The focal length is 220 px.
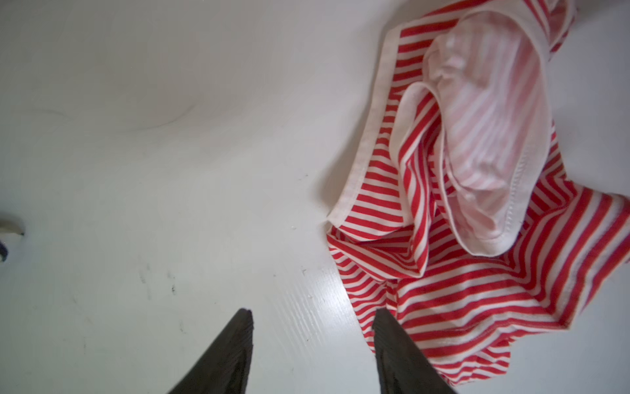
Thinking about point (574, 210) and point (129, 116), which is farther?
point (129, 116)

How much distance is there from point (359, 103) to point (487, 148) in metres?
0.10

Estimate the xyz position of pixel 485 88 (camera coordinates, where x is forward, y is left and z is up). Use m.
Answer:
(0.137, -0.107, 0.063)

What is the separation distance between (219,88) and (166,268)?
16.2 centimetres

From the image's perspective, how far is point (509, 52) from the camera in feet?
0.45

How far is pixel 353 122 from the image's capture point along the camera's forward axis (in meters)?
0.19

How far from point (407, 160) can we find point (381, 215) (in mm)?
51

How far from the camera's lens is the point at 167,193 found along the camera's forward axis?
195 mm

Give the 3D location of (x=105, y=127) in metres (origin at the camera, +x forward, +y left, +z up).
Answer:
(0.183, 0.174, 0.054)

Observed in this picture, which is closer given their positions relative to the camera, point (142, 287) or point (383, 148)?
point (383, 148)

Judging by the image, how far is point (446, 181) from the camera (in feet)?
0.53

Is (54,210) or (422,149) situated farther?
(54,210)

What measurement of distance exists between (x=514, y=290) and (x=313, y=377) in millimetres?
205

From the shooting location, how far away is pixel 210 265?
21.0 centimetres

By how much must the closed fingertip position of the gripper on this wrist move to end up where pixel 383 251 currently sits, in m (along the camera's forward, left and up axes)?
(0.096, -0.060, 0.007)

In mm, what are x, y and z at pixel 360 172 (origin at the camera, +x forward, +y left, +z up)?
(193, -40, 20)

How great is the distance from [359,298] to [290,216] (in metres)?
0.10

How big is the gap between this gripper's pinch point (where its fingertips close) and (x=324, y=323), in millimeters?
149

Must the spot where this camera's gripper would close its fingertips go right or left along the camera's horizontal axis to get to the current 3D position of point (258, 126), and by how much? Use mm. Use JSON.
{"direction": "left", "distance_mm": 47}

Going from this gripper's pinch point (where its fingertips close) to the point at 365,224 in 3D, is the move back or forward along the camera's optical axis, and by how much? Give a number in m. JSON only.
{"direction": "forward", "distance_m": 0.099}

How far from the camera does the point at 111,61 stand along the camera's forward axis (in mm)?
173

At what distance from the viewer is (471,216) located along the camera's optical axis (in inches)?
6.12

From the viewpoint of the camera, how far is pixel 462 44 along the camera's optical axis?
0.464ft

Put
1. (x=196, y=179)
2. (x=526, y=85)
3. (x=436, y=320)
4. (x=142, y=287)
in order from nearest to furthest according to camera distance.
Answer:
(x=526, y=85)
(x=436, y=320)
(x=196, y=179)
(x=142, y=287)

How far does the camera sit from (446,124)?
14.5 centimetres

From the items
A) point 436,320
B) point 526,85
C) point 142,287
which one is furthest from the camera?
point 142,287

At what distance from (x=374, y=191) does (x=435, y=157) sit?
52mm
